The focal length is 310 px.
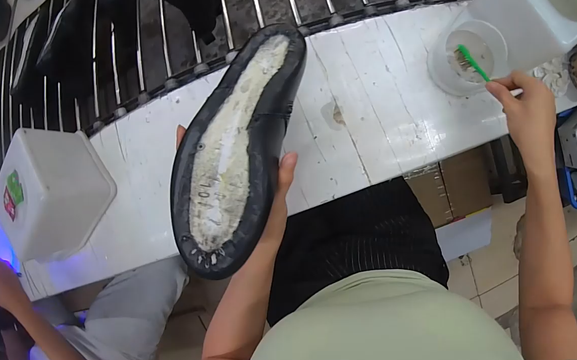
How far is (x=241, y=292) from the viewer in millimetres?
343

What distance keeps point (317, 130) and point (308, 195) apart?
0.087 m

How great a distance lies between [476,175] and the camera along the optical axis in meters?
0.862

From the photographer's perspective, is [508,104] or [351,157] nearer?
[508,104]

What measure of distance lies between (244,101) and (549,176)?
322 mm

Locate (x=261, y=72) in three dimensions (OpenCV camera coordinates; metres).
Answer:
(-0.028, -0.097, 0.274)

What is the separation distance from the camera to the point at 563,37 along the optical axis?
0.745 ft

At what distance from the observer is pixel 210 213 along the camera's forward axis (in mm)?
237

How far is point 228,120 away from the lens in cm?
25.1

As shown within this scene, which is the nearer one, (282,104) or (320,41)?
(282,104)

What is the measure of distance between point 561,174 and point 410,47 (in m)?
0.476

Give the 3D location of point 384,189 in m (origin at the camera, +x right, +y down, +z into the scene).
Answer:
(0.168, 0.017, 0.529)

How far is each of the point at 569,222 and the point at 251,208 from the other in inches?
63.04

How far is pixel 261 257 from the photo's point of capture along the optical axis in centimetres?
33.0

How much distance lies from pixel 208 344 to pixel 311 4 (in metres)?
0.663

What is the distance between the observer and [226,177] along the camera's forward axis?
0.241 meters

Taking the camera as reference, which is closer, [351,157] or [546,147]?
[546,147]

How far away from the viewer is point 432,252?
18.82 inches

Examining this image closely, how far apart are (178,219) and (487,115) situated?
423 mm

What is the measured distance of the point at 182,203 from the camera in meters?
0.235

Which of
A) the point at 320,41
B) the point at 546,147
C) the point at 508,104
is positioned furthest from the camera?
the point at 320,41

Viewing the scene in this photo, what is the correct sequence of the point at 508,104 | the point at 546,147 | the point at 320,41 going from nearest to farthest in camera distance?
the point at 546,147
the point at 508,104
the point at 320,41

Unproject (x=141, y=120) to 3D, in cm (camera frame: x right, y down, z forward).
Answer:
(-23.6, -8.9, 44.6)
